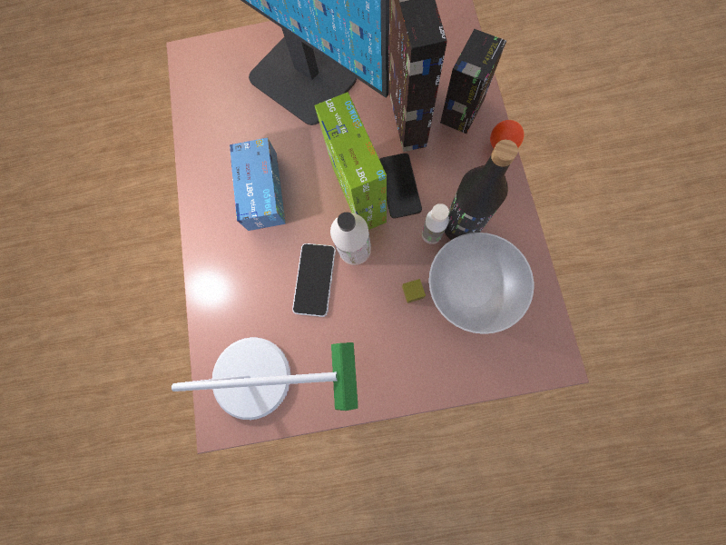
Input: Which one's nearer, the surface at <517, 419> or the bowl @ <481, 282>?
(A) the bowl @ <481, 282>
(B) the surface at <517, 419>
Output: (A) the bowl @ <481, 282>
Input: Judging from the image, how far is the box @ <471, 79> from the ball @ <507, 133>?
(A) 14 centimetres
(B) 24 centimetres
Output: (A) 14 centimetres
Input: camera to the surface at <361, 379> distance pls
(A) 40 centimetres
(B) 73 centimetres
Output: (B) 73 centimetres
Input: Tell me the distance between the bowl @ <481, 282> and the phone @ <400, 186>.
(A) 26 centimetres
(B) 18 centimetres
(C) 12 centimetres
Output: (A) 26 centimetres
